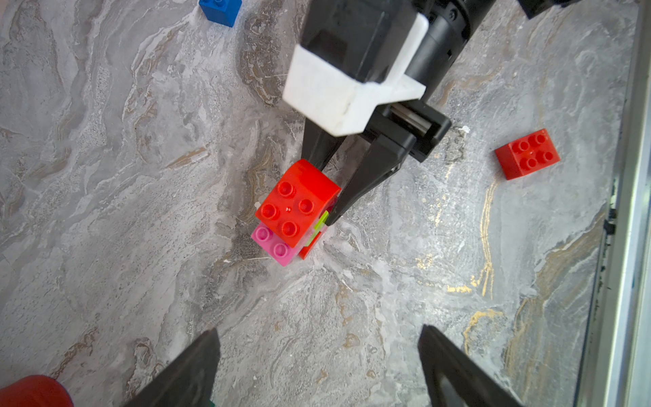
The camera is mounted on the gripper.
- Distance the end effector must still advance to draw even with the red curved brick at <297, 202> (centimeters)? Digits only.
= 7.6
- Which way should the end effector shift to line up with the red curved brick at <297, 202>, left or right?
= left
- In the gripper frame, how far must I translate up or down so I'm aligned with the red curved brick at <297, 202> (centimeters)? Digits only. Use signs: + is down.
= -2.2
